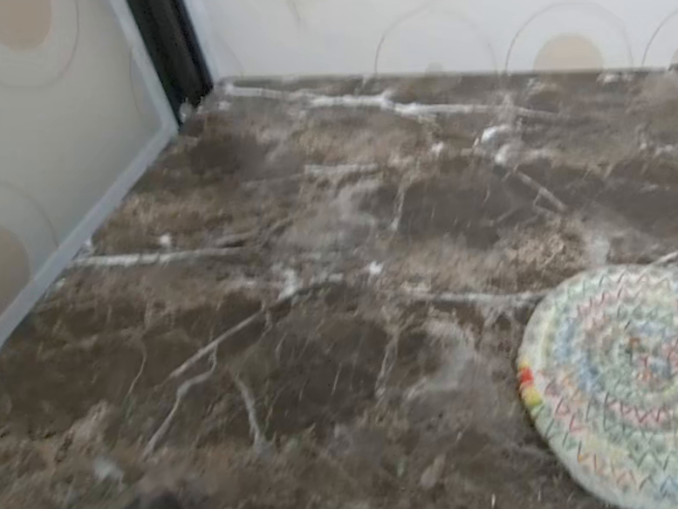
how far away is the spot at (x=441, y=55) from the camera in this shot
Answer in cm. Digits only.
Answer:
47.3
what's the gap in depth from the spot at (x=482, y=232) to the spot at (x=334, y=90)
Answer in cm. Digits only.
Answer:
14.3
Which one is closer up, the spot at (x=155, y=88) or the spot at (x=466, y=348)?
Answer:
spot at (x=466, y=348)
Depth reading at the spot at (x=381, y=27), in cm? Digits only.
Answer:
47.2
In three-dimensional space, how far apart are the spot at (x=466, y=348) and the spot at (x=155, y=88), in cm? Digits only.
Answer:
37.5
Report the point-to-point distance between the spot at (x=381, y=27) and the spot at (x=334, y=90). Answer in cm. Digits only.
Answer:
7.1
